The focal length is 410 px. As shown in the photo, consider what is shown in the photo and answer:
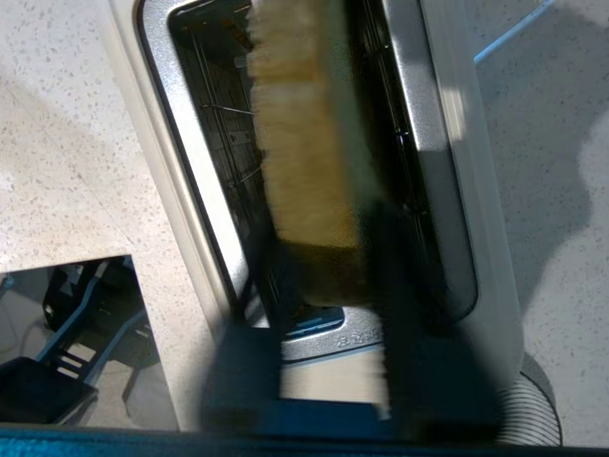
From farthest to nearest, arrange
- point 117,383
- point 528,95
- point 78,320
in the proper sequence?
point 117,383 > point 78,320 > point 528,95

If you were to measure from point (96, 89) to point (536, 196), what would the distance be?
0.336m

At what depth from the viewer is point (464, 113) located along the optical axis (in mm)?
142

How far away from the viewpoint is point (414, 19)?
0.435 ft

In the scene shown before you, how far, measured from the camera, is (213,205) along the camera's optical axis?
15.2 centimetres

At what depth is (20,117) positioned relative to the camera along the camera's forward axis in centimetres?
29.7

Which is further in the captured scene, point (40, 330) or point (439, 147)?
point (40, 330)

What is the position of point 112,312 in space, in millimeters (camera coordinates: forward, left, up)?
(958, 458, -200)

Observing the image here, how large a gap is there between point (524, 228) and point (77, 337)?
90.6 cm

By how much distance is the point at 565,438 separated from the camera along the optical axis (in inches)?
14.34

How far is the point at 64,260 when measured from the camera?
327mm

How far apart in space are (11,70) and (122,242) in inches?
5.76

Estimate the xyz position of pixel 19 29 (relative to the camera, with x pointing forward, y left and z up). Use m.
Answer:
(0.281, 0.202, 0.141)

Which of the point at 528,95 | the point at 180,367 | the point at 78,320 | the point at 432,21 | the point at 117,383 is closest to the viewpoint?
the point at 432,21

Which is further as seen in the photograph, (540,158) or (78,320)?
(78,320)

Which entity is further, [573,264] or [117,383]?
[117,383]

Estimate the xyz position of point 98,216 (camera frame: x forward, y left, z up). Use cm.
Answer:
(31.6, 16.2, 1.0)

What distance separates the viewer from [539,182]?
0.308 m

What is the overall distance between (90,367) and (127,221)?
0.691 m

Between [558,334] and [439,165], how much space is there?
0.274 metres

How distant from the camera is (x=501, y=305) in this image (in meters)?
0.161

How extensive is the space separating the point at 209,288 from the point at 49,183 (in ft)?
0.749

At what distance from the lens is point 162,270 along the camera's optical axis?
12.89 inches
